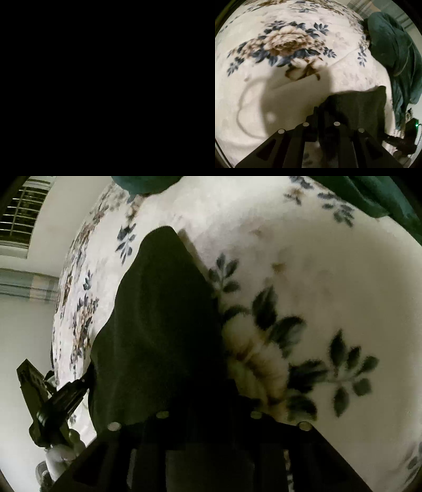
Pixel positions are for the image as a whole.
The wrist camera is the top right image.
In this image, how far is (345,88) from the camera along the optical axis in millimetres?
158

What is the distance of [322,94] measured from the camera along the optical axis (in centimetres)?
13.5

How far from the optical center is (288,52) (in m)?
0.128

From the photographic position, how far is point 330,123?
87 millimetres

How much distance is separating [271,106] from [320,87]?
85mm

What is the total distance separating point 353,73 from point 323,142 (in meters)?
0.164

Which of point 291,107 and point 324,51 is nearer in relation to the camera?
point 291,107

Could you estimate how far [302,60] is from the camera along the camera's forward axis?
0.446 ft

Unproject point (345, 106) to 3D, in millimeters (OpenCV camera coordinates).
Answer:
(53, 37, 148)

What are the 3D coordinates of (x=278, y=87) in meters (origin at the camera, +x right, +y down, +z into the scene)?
(-0.060, -0.001, 0.108)

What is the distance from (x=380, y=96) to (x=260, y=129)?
30.8 cm

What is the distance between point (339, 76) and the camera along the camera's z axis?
0.160 meters

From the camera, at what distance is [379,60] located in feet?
0.858

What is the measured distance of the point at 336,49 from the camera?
17.9 centimetres

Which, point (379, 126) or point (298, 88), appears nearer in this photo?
point (298, 88)

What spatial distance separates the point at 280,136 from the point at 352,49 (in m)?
0.262
